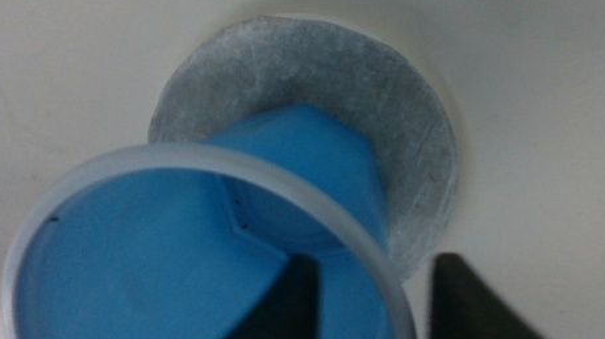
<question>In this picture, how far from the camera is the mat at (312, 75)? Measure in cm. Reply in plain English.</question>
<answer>In this image, the depth of the mat at (312, 75) is roughly 15.8 centimeters.</answer>
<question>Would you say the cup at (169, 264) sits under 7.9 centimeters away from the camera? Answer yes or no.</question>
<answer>No</answer>
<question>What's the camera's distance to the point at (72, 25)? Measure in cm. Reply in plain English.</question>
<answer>From the lens, the point at (72, 25) is about 17.1 centimeters away.</answer>
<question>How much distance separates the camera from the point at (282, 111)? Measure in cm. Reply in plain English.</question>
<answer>Along the camera's viewing axis, the point at (282, 111) is 16.1 centimeters out.</answer>
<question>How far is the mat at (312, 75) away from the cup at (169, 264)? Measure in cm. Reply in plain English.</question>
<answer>Going straight from the mat at (312, 75) to the cup at (169, 264) covers 6.5 centimeters.</answer>
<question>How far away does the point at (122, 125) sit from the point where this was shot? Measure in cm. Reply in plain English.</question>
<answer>Along the camera's viewing axis, the point at (122, 125) is 17.8 centimeters out.</answer>
